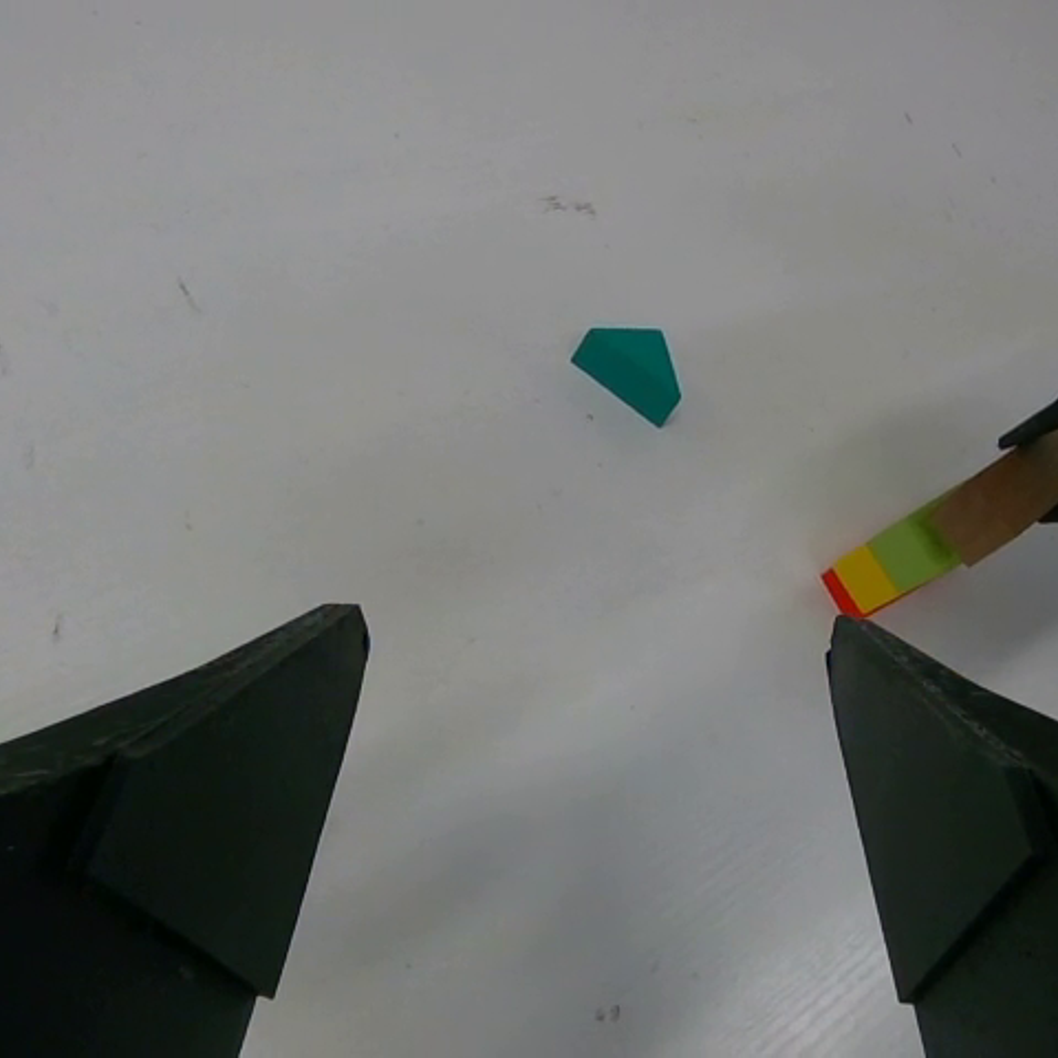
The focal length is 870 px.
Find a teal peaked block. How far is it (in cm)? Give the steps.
Position in the image: (629, 358)
Edge pixels: (591, 328), (679, 394)
Span in the image = sqrt((679 - 591)^2 + (394 - 328)^2) = 110 px
True span: about 4.5 cm
Distance from the camera = focal length * true span / span in the image = 870 * 4.5 / 110 = 35.6 cm
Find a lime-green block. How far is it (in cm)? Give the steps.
Position in the image: (913, 552)
Edge pixels: (902, 520), (930, 577)
Span in the image = sqrt((930 - 902)^2 + (577 - 520)^2) = 64 px
True span: about 2.4 cm
Distance from the camera = focal length * true span / span in the image = 870 * 2.4 / 64 = 32.6 cm
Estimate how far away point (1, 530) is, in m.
0.27
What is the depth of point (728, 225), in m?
0.44
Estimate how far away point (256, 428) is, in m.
0.31
